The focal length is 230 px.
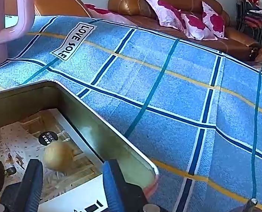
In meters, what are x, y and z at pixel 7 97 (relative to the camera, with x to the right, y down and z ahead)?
(-0.114, -0.008, 0.190)

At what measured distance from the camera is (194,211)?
6.80 inches

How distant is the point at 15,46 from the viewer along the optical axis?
36.1cm

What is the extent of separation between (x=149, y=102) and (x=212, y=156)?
4.18 inches

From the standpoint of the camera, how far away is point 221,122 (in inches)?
10.84

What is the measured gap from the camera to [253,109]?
11.73 inches

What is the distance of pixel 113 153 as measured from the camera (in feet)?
0.594

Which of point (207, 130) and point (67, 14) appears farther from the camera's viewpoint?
point (67, 14)

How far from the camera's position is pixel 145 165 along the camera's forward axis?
0.499ft

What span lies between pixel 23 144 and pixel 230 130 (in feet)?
0.794

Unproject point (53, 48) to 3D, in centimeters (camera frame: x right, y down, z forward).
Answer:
(-12.5, -9.6, 35.5)

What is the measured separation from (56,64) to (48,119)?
13.3cm

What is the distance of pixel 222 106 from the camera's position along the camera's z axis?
297mm

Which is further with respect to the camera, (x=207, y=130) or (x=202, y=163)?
(x=207, y=130)

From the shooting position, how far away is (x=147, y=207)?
8.0cm

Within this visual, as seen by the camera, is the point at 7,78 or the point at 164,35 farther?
the point at 164,35

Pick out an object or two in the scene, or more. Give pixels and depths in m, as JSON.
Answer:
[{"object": "blue checked cloth", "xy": [198, 111], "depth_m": 0.286}]

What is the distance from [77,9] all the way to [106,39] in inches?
30.66
